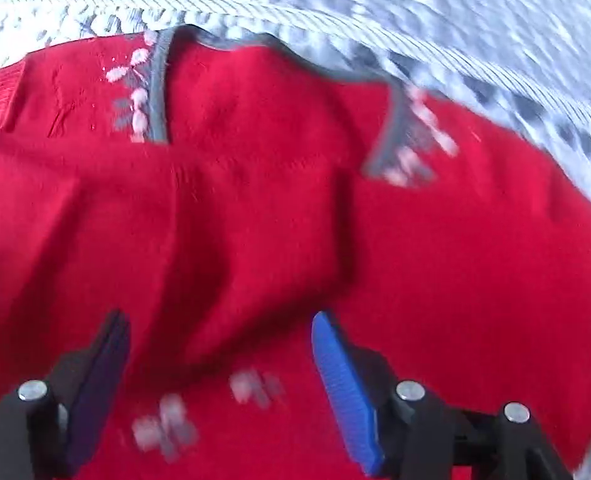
The sweater @ x=252, y=213 is at a depth of 18.9 cm.
The distance from the camera to the surface at x=261, y=255 is 18.3 cm.
Depth-wise, the neckline @ x=271, y=56 exceeds the surface at x=37, y=207 by 3.1 cm.
The surface at x=194, y=25 is at a depth of 22.0 cm.
A straight line from the sweater @ x=252, y=213 to the surface at x=105, y=88 would be 12.6 cm long.
